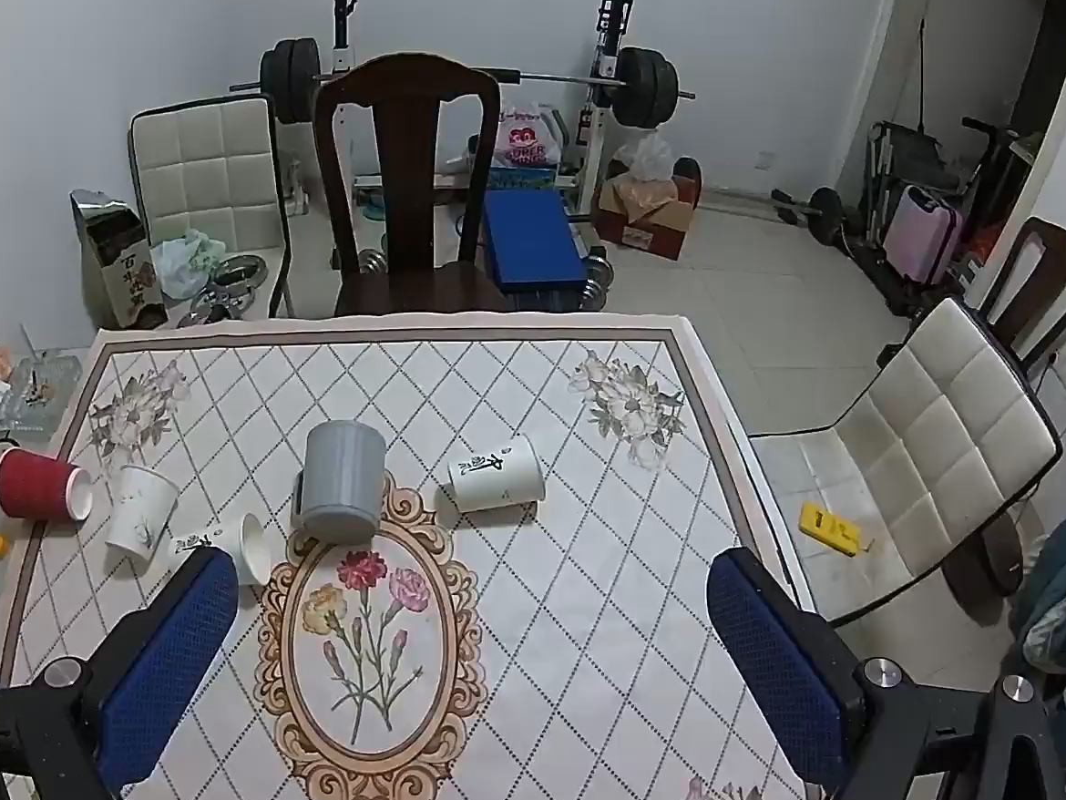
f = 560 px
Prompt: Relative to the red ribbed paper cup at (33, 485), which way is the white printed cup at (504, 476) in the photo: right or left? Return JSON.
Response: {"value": "right"}

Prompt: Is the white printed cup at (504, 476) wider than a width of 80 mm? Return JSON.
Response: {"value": false}

